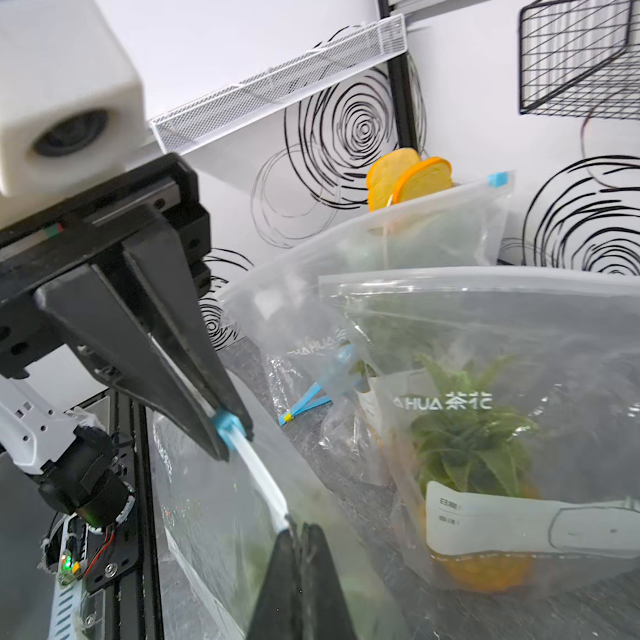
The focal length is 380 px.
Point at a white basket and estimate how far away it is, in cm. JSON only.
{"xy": [199, 121], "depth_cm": 62.4}
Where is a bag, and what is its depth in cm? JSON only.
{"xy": [580, 397], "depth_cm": 20.3}
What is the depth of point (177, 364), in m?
0.147
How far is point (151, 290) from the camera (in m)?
0.136
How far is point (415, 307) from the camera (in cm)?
23.0
